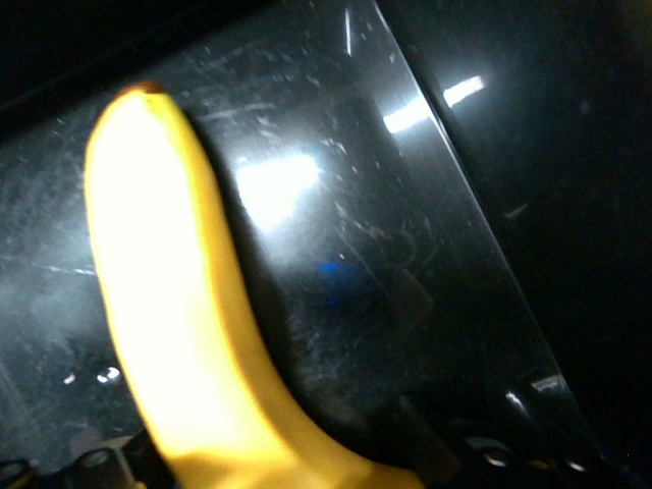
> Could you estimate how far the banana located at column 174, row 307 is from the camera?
12.2 cm
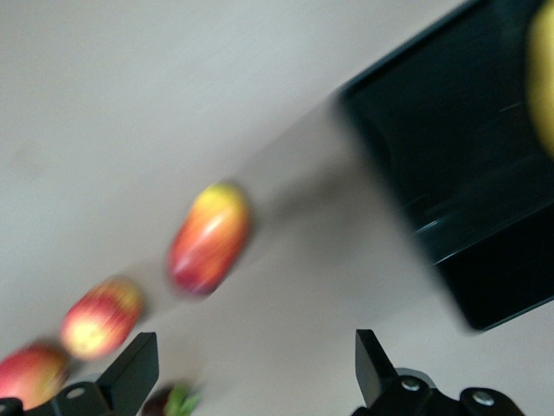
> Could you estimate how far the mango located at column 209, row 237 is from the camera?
30.9 cm
